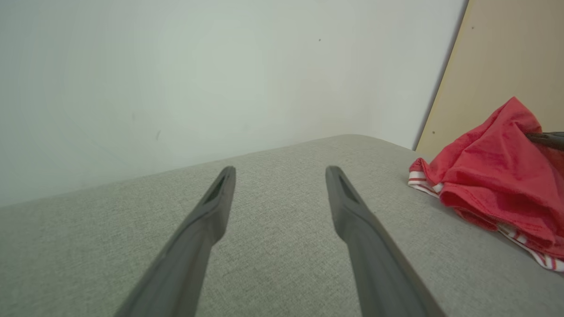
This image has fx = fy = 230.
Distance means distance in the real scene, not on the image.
dist the spot at pixel column 123, row 117 to the spot at pixel column 257, row 237	30.1 cm
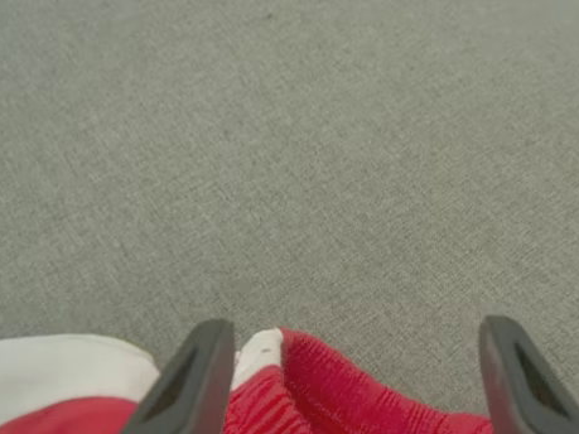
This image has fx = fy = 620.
dist the spot at pixel column 411, row 37 to the spot at pixel column 194, row 25	8.9 cm
